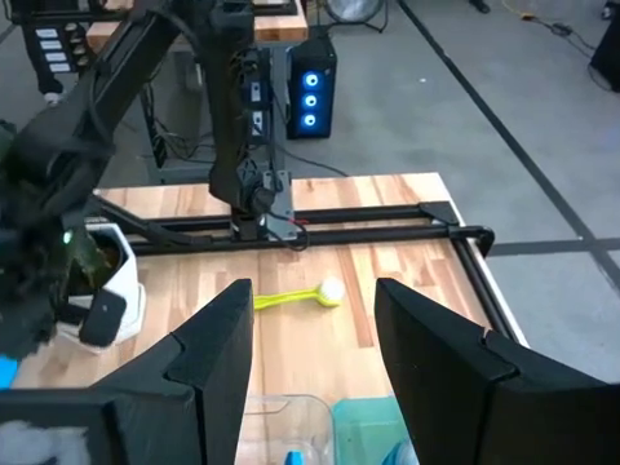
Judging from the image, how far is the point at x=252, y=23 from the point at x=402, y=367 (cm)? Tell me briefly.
roughly 47.5 cm
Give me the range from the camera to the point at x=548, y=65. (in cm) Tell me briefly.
336.4 cm.
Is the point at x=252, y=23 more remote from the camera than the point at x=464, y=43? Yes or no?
No.
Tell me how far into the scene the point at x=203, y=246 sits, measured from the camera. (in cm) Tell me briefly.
Depth: 72.7 cm.
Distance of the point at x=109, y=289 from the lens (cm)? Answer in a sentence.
That's 48.4 cm.
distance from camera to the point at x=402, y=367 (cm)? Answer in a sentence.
The point at x=402, y=367 sits about 9.0 cm away.
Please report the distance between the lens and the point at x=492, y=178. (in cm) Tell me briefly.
232.3 cm from the camera.
